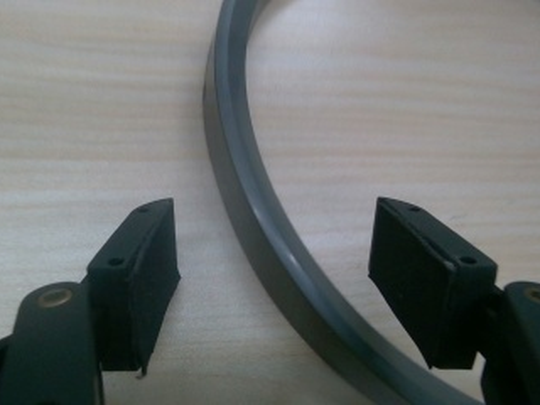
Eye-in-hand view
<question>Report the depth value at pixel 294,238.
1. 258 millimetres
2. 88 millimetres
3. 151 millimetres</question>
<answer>2.</answer>
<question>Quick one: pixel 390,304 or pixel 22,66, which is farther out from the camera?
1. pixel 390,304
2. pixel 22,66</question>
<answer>2.</answer>
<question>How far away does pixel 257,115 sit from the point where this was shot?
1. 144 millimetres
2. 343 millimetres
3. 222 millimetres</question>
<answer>1.</answer>
